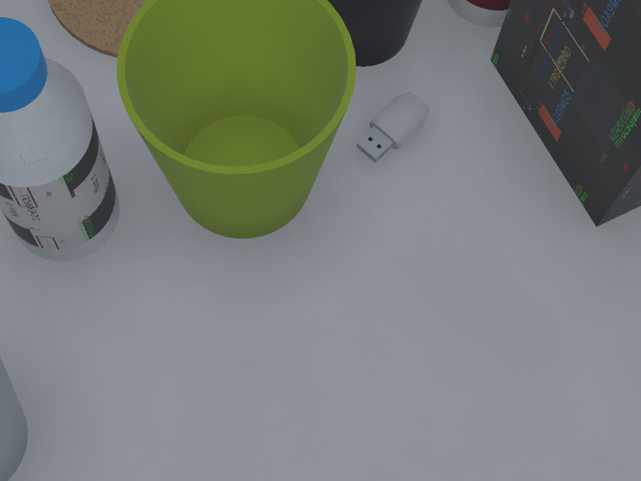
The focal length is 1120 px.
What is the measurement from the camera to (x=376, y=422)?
0.473 m

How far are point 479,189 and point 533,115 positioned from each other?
0.043m

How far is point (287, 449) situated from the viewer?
18.39 inches

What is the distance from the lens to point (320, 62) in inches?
17.91

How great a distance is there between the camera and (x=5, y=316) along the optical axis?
19.02 inches

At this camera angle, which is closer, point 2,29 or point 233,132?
point 2,29

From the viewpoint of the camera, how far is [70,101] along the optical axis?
405mm

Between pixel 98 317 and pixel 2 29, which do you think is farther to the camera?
pixel 98 317

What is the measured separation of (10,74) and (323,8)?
0.125 meters

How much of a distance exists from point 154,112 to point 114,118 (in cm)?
6.5

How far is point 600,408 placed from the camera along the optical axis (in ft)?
1.571

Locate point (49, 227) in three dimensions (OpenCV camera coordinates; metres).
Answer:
(-0.111, -0.005, 0.456)

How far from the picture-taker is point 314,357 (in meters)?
0.482

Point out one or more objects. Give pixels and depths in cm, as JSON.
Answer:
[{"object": "cup", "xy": [237, 103], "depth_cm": 51.0}, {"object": "bottle", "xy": [33, 140], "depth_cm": 39.7}]

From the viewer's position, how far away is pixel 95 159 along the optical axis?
440 millimetres

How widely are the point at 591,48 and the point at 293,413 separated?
0.192 metres

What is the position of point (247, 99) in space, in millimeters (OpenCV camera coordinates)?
(-33, -64, 508)

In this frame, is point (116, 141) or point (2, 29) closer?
point (2, 29)
